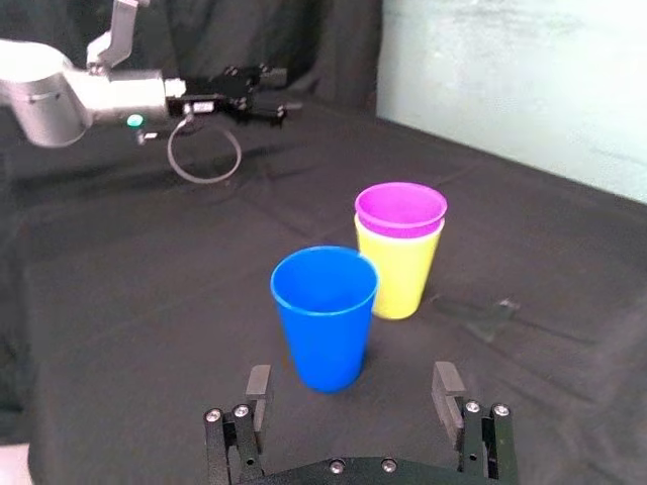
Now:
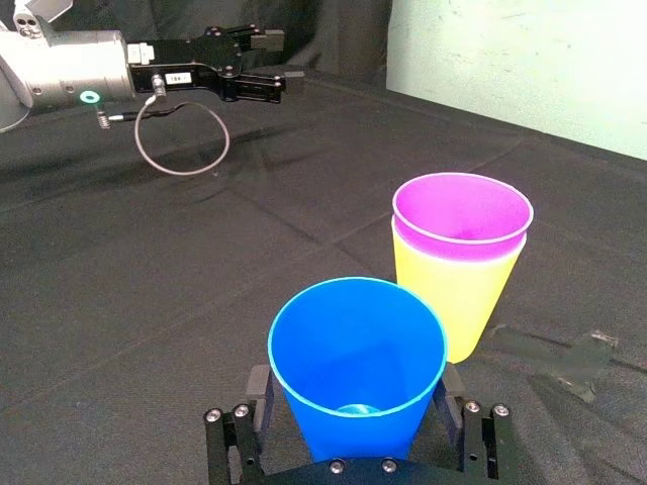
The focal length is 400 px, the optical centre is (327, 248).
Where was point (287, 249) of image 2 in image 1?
[284, 240]
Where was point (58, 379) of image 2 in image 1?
[116, 324]
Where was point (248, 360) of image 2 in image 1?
[253, 316]
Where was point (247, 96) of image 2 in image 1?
[255, 121]
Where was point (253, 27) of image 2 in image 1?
[262, 67]
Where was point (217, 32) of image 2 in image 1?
[234, 71]
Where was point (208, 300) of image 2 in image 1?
[224, 275]
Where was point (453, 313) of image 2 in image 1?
[395, 277]
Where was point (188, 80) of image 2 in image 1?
[210, 108]
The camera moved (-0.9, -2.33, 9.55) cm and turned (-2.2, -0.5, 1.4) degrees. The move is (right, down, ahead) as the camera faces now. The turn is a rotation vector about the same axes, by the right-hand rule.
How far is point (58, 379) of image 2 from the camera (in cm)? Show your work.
Same point in image 1: (116, 324)
Lens distortion: small
With the camera's turn undone = (116, 324) rotated by (2.2, 0.5, -1.4) degrees = (124, 313)
Parallax in x = 124 - 58 = 66 px
Pixels from centre = 124 - 327 = -203 px
Depth = (focal length × move right - pixels from centre × move ahead) / parallax = (400 × (-0.9) - (-203) × 9.55) / 66 = (-360 - (-1938.65)) / 66 = 1578.65 / 66 = 23.9 cm
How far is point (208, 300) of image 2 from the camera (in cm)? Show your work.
Same point in image 1: (224, 275)
Lens distortion: small
With the camera's turn undone = (224, 275) rotated by (2.2, 0.5, -1.4) degrees = (228, 262)
Parallax in y = 262 - 300 = -38 px
Pixels from centre = 262 - 248 = 14 px
Depth = (focal length × move down - pixels from centre × move ahead) / parallax = (400 × (-2.33) - 14 × 9.55) / (-38) = (-932 - 133.7) / (-38) = -1065.7 / (-38) = 28.0 cm
